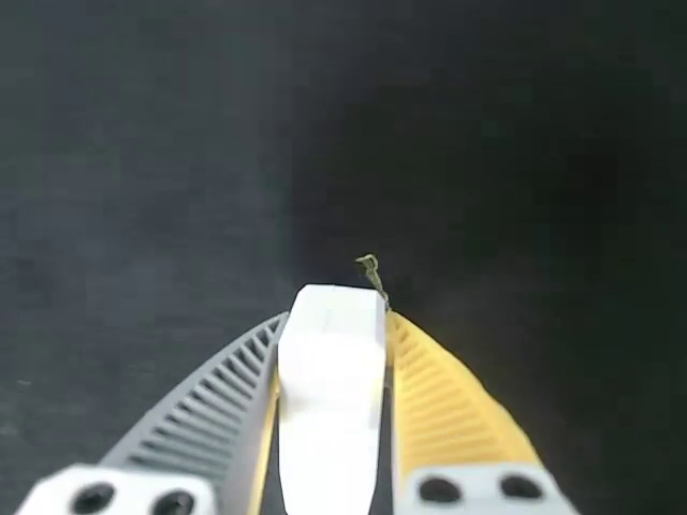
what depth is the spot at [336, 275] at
Approximately 12.9 centimetres
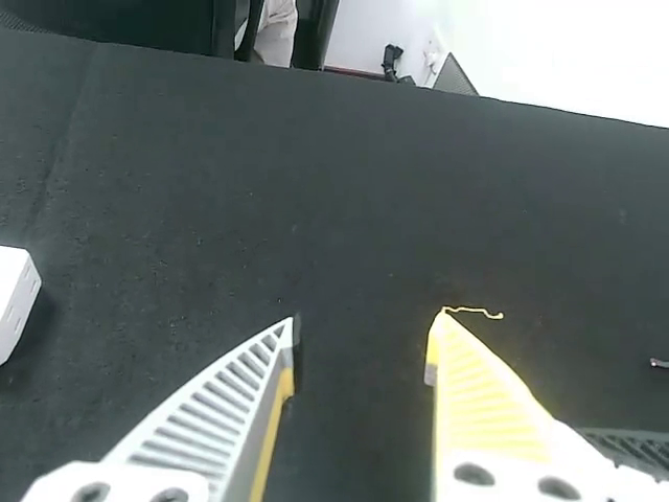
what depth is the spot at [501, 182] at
Approximately 40.7 centimetres
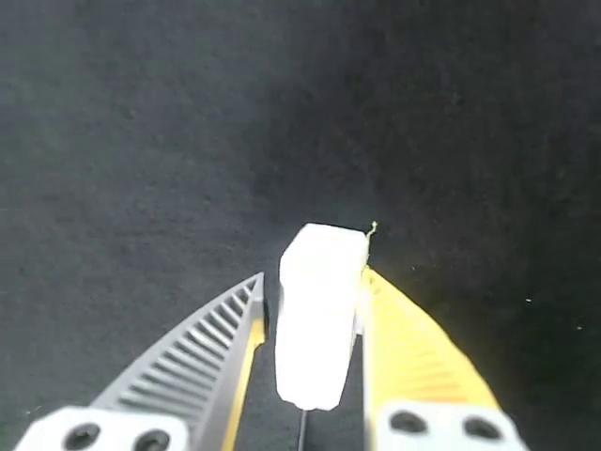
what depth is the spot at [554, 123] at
Approximately 12.9 centimetres
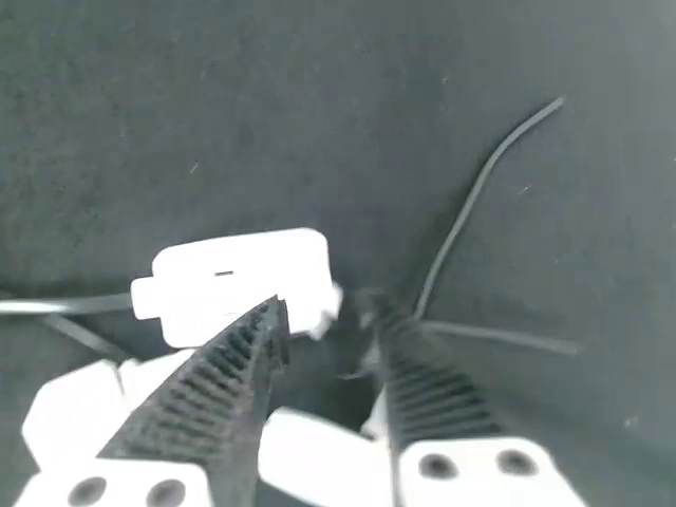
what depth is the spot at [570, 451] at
Approximately 20.7 centimetres
